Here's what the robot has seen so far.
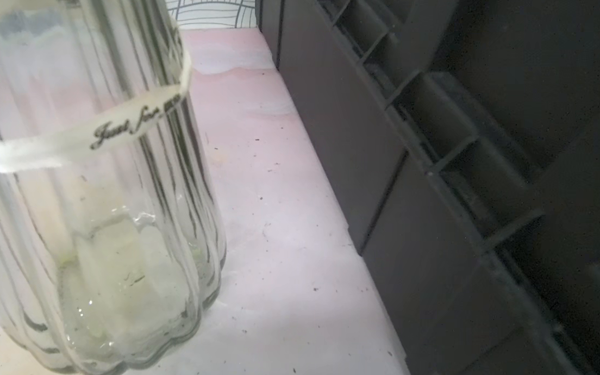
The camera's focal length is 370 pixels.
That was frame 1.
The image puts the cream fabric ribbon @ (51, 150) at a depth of 74mm.
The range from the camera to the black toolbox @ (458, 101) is 119mm.
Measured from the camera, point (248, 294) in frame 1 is 189mm away.
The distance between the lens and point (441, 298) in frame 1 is 143mm.
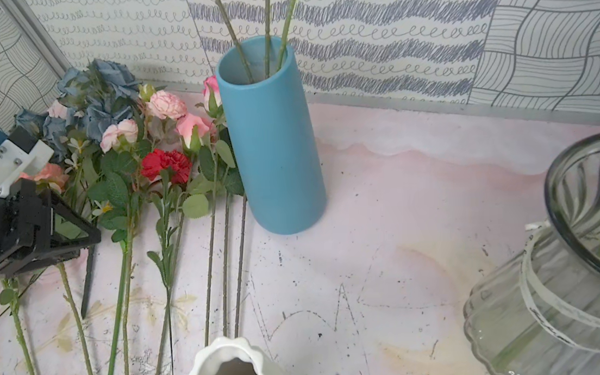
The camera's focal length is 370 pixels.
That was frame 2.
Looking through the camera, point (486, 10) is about 467mm away.
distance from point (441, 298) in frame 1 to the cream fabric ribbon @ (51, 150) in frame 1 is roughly 134mm
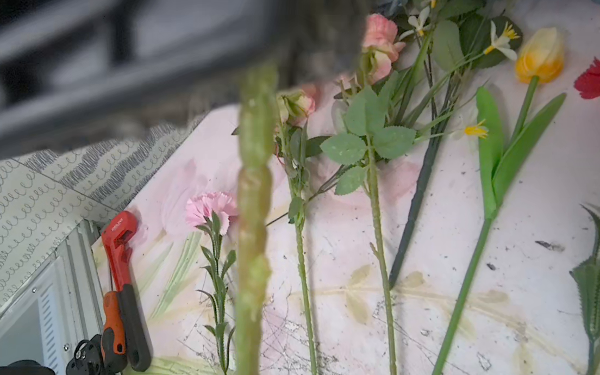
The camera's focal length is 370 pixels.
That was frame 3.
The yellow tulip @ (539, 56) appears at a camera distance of 330mm.
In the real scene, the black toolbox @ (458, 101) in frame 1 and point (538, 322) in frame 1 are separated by 59mm, point to point.
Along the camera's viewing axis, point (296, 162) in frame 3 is 402mm out.
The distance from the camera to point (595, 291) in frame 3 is 268mm.
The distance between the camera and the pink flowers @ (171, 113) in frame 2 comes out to 525mm.
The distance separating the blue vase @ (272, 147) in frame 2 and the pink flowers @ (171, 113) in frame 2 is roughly 251mm.
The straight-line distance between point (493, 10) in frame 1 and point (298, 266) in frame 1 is 138mm.
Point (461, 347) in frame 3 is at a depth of 297mm.
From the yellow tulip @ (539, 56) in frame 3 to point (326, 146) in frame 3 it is 179mm.
